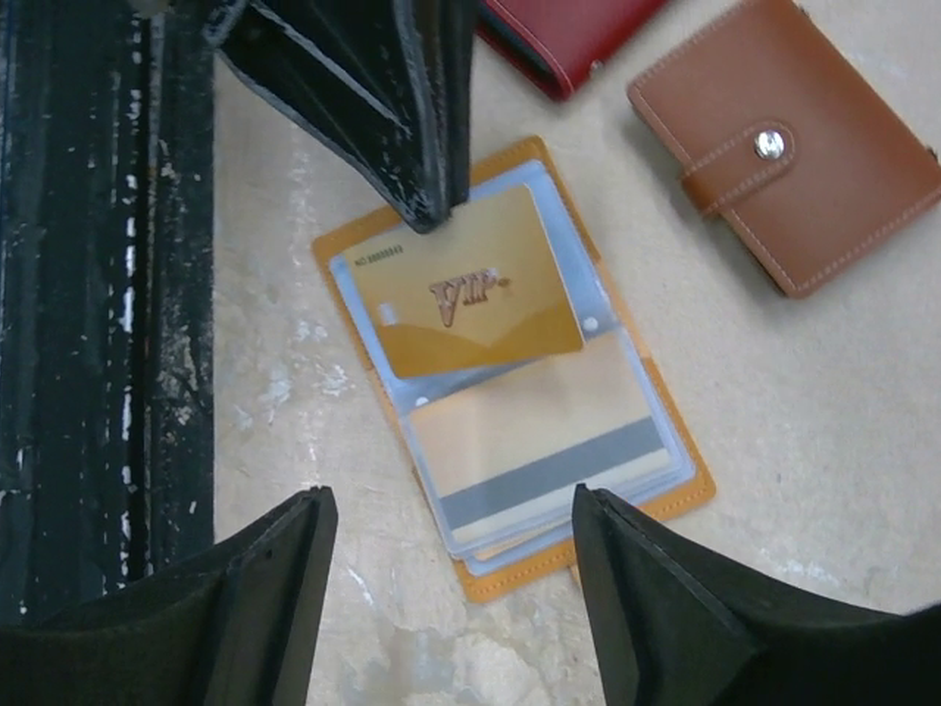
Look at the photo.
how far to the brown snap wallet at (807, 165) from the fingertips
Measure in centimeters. The brown snap wallet at (807, 165) is located 18.8 centimeters from the end effector's fingertips.
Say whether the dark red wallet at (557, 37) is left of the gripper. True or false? False.
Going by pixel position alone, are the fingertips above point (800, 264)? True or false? False.
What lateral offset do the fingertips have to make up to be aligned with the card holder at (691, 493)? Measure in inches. The left-right offset of the card holder at (691, 493) with respect to the end effector is 3.5 inches to the right.
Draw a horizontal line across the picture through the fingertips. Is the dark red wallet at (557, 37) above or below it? In the picture, the dark red wallet at (557, 37) is above the fingertips.
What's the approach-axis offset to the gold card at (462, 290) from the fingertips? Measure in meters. Ignoring sideways offset, the gold card at (462, 290) is ahead of the fingertips along the tool axis by 0.086 meters.
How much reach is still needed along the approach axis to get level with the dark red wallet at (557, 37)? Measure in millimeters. The along-axis distance from the fingertips to the dark red wallet at (557, 37) works out to 182 millimeters.
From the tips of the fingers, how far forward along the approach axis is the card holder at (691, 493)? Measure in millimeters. The approach depth from the fingertips to the card holder at (691, 493) is about 59 millimeters.
